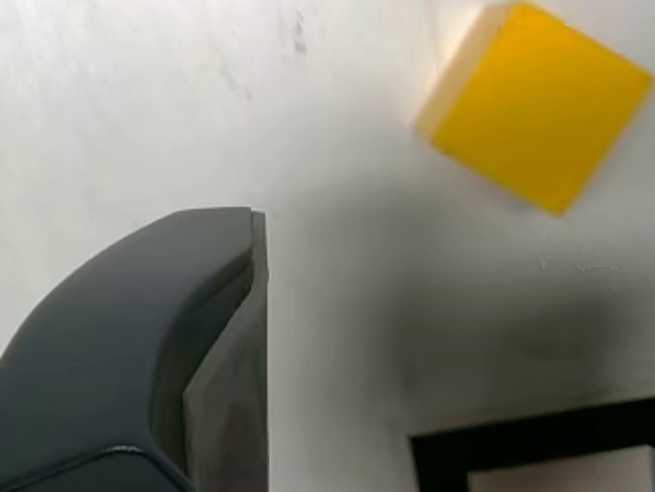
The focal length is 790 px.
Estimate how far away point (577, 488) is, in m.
0.270
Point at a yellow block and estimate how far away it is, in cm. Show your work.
Location: (535, 99)
Endpoints: (454, 57), (608, 149)
Apparent size = sqrt((608 - 454)**2 + (149 - 57)**2) = 179 px
Physical size ~ 4.8 cm
Distance = focal length * physical size / apparent size = 790 * 4.8 / 179 = 21.2 cm
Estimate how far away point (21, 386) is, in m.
0.085
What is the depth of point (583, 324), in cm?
25.1
